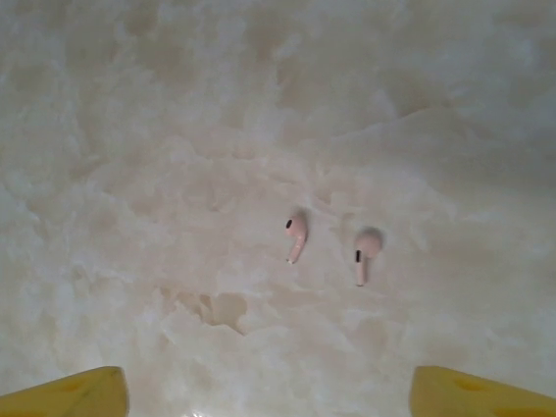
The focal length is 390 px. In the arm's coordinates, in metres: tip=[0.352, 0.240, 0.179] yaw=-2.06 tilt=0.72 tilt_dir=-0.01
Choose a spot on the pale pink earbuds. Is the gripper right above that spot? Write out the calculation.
Pale pink earbuds: pixel (299, 236)
Where the gripper would land: (366, 337)
Error right in the image ≈ -0.042 m
Error up in the image ≈ 0.067 m
Image right, in the arm's axes = (cos(yaw), sin(yaw)) = (cos(-2.06), sin(-2.06)) = (-0.470, -0.883)
Image up, in the arm's axes = (-sin(yaw), cos(yaw)) = (0.883, -0.470)
Move = error right × image right + error up × image up = -0.042 × (-0.470, -0.883) + 0.067 × (0.883, -0.470) = (0.079, 0.006) m
Target = tip + move = (0.352, 0.240) + (0.079, 0.006) = (0.431, 0.246) m
Length of the move = √(0.079² + 0.006²) = 0.079 m
Lined up (within 0.02 m)? 0.079 ≥ 0.02, so no
